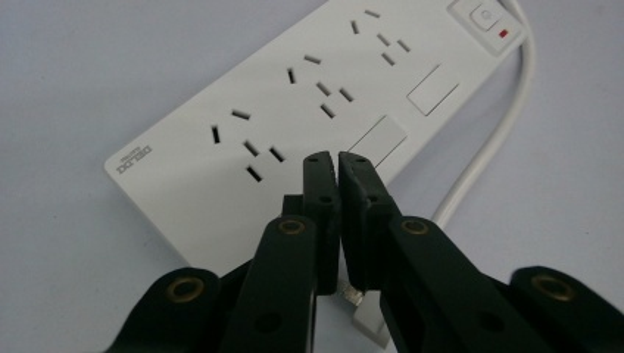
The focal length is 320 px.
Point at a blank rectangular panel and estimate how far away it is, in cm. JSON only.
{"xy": [377, 138], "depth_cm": 14.7}
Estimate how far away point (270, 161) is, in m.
0.136
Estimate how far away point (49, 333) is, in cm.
12.8
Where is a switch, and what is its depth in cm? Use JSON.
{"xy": [483, 15], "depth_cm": 17.5}
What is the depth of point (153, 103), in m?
0.158
